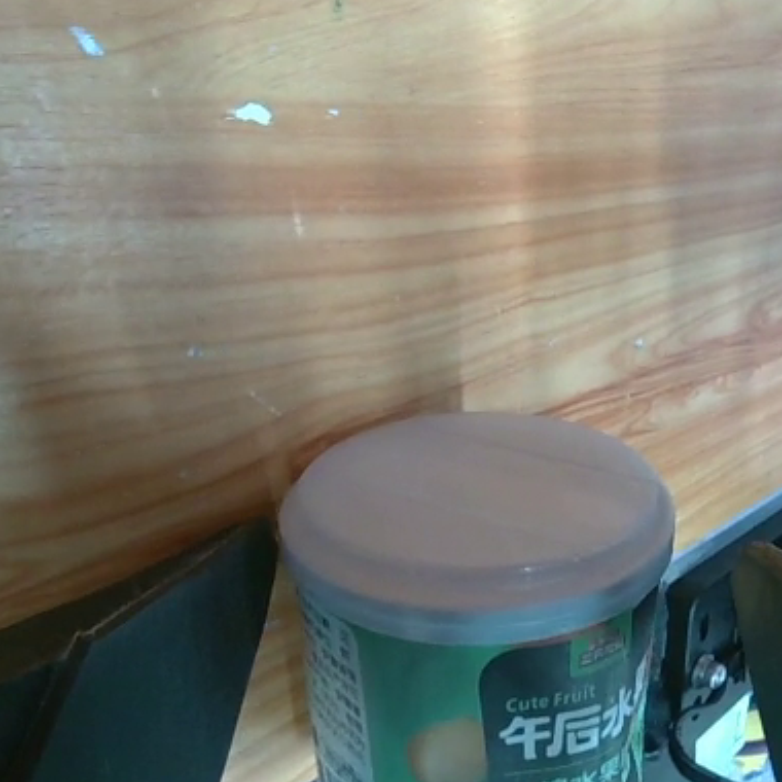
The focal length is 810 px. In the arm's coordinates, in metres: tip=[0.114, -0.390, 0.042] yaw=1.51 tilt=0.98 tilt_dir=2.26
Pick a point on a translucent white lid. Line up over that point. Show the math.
Translucent white lid: at (464, 527)
Going straight down, the gripper lands at: (379, 508)
Offset right in the picture ≈ -0.019 m, after correcting for the viewing angle (in raw pixels, the point is right of the landing spot)
Offset up in the picture ≈ 0.012 m, after correcting for the viewing angle (in raw pixels, the point is below the landing spot)
Picture right, in the arm's axes = (cos(yaw), sin(yaw)) = (cos(1.51), sin(1.51)) = (0.061, 0.998)
Picture up, in the arm's axes = (-sin(yaw), cos(yaw)) = (-0.998, 0.061)
Move = offset right · picture right + offset up · picture up = -0.019 · (0.061, 0.998) + 0.012 · (-0.998, 0.061) = (-0.013, -0.018) m
Target = tip + move = (0.114, -0.390) + (-0.013, -0.018) = (0.101, -0.408) m
Distance to move = √((-0.013)² + (-0.018)²) = 0.022 m
Already lined up (within 0.02 m)? 0.022 ≥ 0.02, so no
